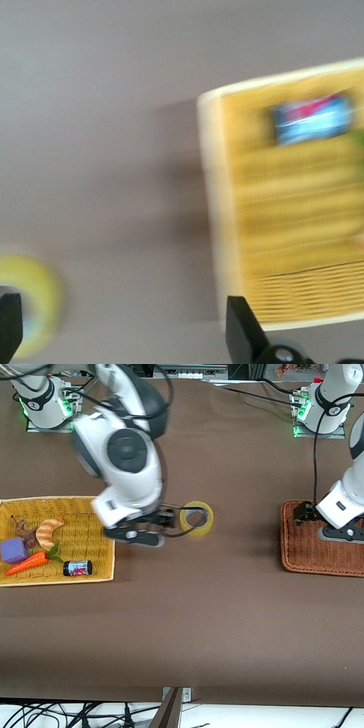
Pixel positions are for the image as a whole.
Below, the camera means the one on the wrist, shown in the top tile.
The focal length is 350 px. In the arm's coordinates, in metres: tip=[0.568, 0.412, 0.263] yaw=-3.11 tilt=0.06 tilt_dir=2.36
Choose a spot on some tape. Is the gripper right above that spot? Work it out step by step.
Tape: pixel (45, 292)
Where the gripper would land: (130, 190)
Offset right in the picture ≈ -0.104 m
Offset up in the picture ≈ -0.117 m
Picture right, in the arm's axes = (cos(yaw), sin(yaw)) = (cos(-3.11), sin(-3.11)) = (-1.000, -0.032)
Picture up, in the arm's axes = (-sin(yaw), cos(yaw)) = (0.032, -1.000)
Move = offset right × picture right + offset up × picture up = -0.104 × (-1.000, -0.032) + (-0.117) × (0.032, -1.000) = (0.100, 0.120) m
Goal = tip + move = (0.568, 0.412) + (0.100, 0.120) = (0.668, 0.532) m
Length of the move = √(0.100² + 0.120²) = 0.156 m
Lined up (within 0.02 m)? 0.156 ≥ 0.02, so no
